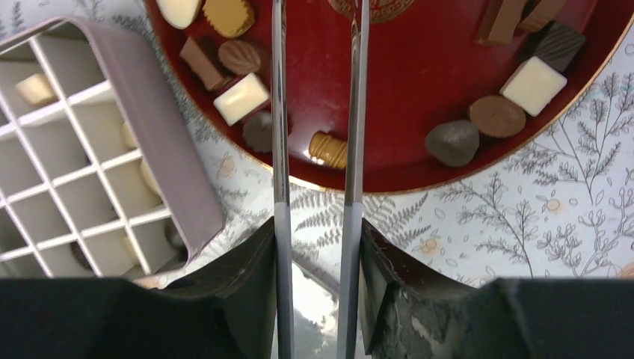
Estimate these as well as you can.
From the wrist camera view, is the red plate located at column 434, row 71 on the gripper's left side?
Nope

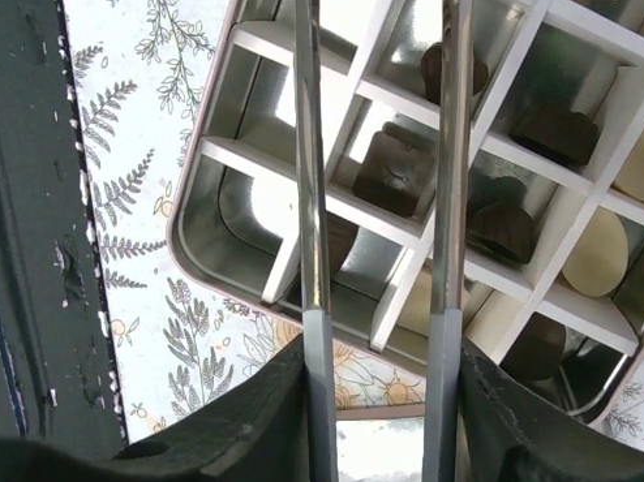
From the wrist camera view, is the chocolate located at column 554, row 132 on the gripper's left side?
Nope

